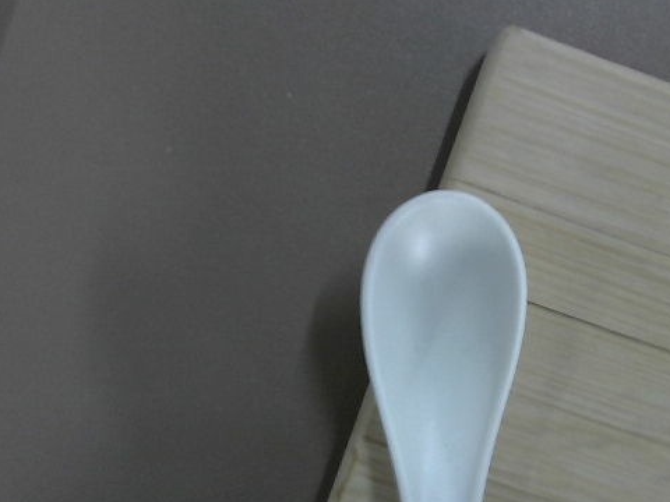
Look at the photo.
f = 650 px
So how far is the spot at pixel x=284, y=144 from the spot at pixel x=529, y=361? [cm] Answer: 8.5
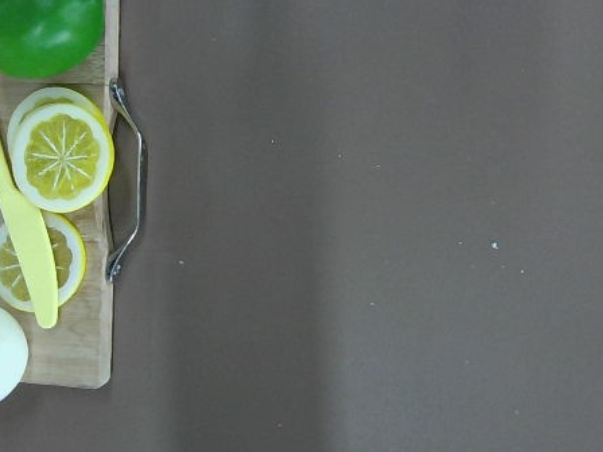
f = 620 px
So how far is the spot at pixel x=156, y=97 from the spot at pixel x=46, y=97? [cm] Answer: 6.0
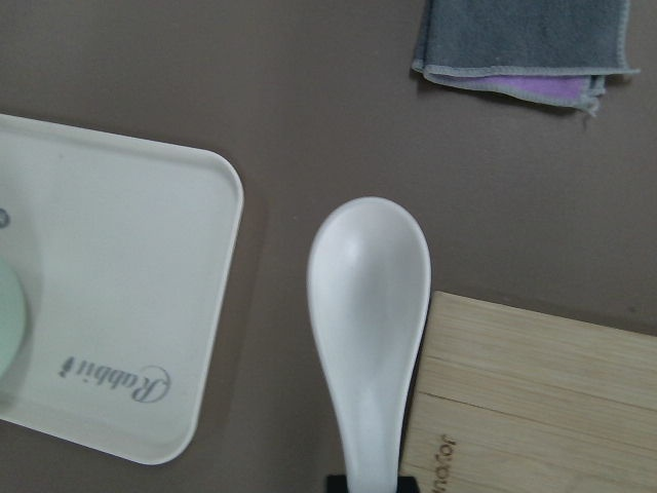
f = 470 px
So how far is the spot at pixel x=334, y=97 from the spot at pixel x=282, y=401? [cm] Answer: 21.6
